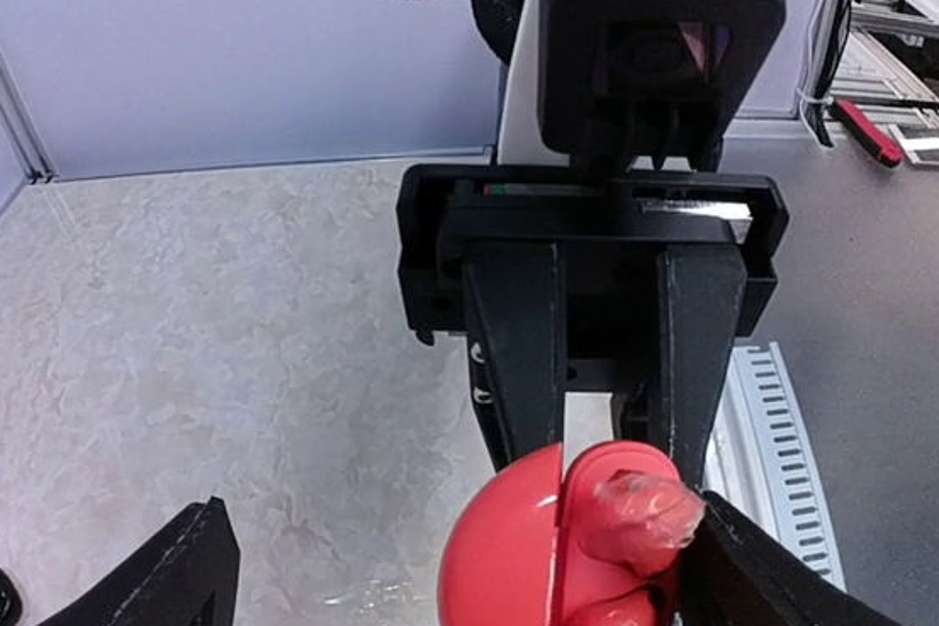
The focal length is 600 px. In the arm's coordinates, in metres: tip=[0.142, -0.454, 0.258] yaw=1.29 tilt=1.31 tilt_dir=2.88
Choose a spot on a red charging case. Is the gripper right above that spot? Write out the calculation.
Red charging case: pixel (515, 581)
Where the gripper would land: (450, 535)
Error right in the image ≈ 0.010 m
Error up in the image ≈ -0.013 m
Image right, in the arm's axes = (cos(yaw), sin(yaw)) = (cos(1.29), sin(1.29)) = (0.277, 0.961)
Image up, in the arm's axes = (-sin(yaw), cos(yaw)) = (-0.961, 0.277)
Move = error right × image right + error up × image up = 0.010 × (0.277, 0.961) + (-0.013) × (-0.961, 0.277) = (0.015, 0.006) m
Target = tip + move = (0.142, -0.454) + (0.015, 0.006) = (0.157, -0.448) m
Distance to move = √(0.015² + 0.006²) = 0.016 m
Lined up (within 0.02 m)? 0.016 < 0.02, so yes
